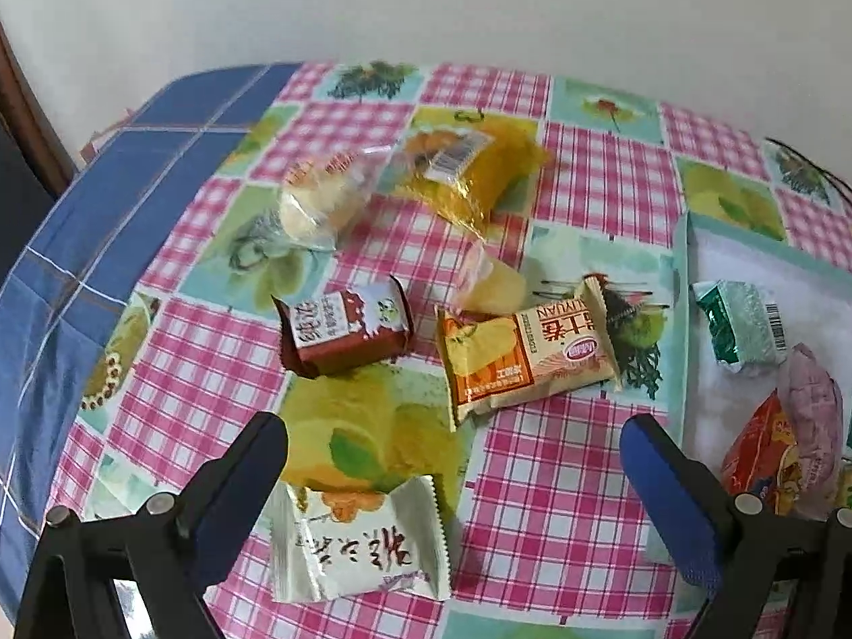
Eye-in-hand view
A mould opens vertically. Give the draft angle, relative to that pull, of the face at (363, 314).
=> approximately 89 degrees
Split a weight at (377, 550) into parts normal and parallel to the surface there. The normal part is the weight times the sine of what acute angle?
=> approximately 86 degrees
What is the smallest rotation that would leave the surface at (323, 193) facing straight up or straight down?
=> approximately 31 degrees
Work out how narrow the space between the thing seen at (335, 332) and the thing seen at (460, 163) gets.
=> approximately 0.05 metres
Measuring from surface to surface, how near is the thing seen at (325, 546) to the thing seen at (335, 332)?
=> approximately 0.06 metres
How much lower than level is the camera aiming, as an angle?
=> approximately 61 degrees
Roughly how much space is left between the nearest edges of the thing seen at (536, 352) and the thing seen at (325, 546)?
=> approximately 0.03 metres
